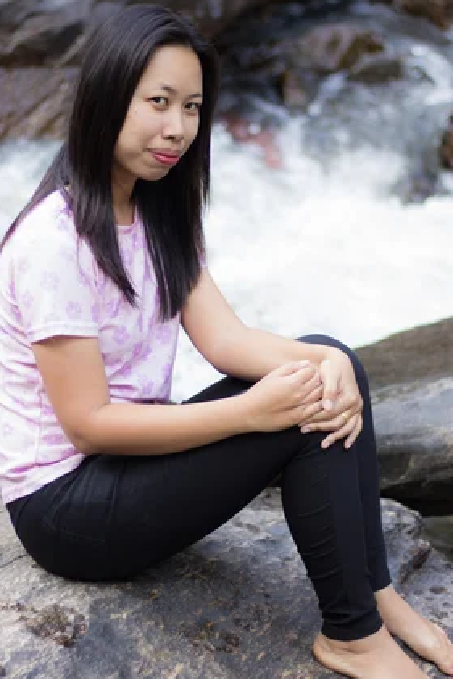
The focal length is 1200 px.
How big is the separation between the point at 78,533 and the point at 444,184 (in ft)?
13.4

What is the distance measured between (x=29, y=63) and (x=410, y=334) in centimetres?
303

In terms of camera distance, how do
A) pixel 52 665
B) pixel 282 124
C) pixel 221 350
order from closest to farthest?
pixel 52 665
pixel 221 350
pixel 282 124

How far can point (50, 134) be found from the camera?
19.8 ft

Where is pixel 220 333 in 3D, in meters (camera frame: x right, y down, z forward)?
(-0.01, -0.01, 2.53)

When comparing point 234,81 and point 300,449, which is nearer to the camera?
point 300,449

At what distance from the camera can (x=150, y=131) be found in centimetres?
223

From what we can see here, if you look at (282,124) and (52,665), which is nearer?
(52,665)

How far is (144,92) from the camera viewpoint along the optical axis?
7.23 feet

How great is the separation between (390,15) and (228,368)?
17.0 feet

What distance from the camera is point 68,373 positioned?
2.16 m

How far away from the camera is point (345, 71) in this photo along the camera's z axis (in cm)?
678

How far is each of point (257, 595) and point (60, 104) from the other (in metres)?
4.06

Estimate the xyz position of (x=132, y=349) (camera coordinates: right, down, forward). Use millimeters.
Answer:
(-183, 19, 2357)

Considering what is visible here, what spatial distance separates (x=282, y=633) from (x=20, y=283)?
2.88ft

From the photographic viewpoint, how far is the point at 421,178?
6.00 metres

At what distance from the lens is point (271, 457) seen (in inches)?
86.7

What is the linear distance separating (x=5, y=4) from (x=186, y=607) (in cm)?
431

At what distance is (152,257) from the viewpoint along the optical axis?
2.41 metres

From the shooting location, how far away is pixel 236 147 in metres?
6.25

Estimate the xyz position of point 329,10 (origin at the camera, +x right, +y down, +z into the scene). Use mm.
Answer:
(619, -1974, 7206)

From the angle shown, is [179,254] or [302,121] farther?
[302,121]

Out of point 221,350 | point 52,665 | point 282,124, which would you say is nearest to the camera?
point 52,665
